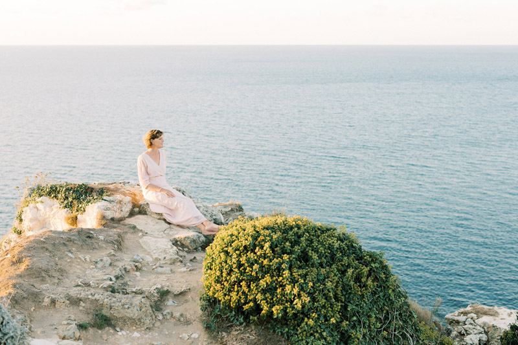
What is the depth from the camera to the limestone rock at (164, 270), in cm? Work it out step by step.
Edges: (155, 270), (171, 270)
Actual span across the view ~ 37.6 cm
Span in the image = 171 - 155 = 16 px
Focal length ~ 420 px
Distance from the camera = focal length * actual span / span in the image = 420 * 37.6 / 16 = 987.0 cm
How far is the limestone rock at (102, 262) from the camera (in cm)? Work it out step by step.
Edges: (95, 264), (111, 262)
Actual span across the view ~ 35.3 cm
Span in the image = sqrt((111 - 95)**2 + (264 - 262)**2) = 16 px
Distance from the camera = focal length * actual span / span in the image = 420 * 35.3 / 16 = 926.6 cm
